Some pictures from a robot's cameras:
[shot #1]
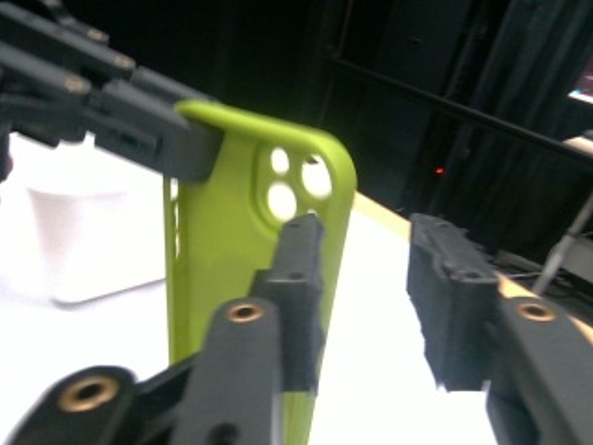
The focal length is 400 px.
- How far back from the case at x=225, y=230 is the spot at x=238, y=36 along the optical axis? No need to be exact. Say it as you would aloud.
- one hundred ten centimetres
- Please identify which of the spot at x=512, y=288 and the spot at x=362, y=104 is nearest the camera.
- the spot at x=512, y=288
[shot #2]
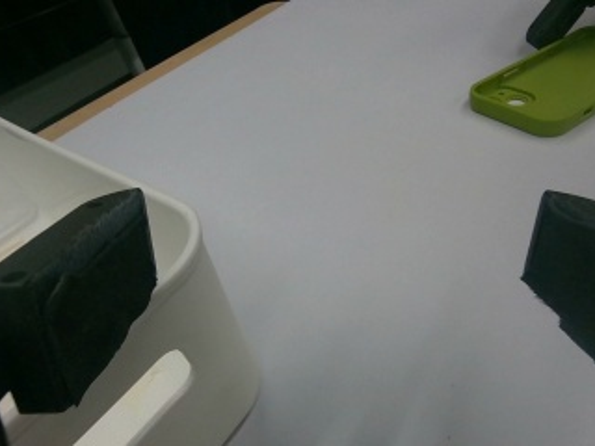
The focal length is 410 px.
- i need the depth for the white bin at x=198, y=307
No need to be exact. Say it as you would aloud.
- twelve centimetres
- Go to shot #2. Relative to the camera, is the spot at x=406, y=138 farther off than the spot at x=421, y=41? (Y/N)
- N
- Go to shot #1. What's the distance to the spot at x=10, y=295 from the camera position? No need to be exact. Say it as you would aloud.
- twenty-nine centimetres
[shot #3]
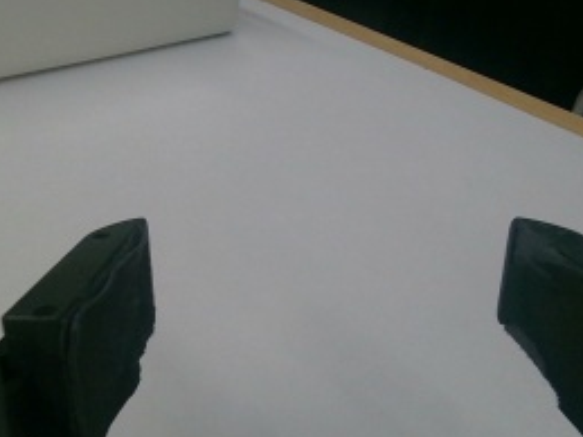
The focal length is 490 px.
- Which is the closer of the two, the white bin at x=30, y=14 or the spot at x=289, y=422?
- the spot at x=289, y=422
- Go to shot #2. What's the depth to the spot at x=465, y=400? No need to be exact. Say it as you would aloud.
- fifteen centimetres
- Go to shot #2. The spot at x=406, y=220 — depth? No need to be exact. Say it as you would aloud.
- twenty-three centimetres
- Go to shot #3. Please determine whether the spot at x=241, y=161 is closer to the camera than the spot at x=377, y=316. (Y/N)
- N
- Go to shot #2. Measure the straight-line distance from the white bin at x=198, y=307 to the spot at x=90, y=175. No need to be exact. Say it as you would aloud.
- eight centimetres
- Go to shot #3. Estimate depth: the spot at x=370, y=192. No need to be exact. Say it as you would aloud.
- twenty-eight centimetres
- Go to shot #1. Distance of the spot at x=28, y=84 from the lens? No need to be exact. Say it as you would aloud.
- thirteen centimetres
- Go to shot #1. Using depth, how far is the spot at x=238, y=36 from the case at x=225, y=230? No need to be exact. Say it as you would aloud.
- one hundred twenty-five centimetres
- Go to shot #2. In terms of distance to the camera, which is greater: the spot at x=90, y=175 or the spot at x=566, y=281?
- the spot at x=90, y=175
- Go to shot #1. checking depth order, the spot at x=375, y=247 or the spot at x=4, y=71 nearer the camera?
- the spot at x=4, y=71
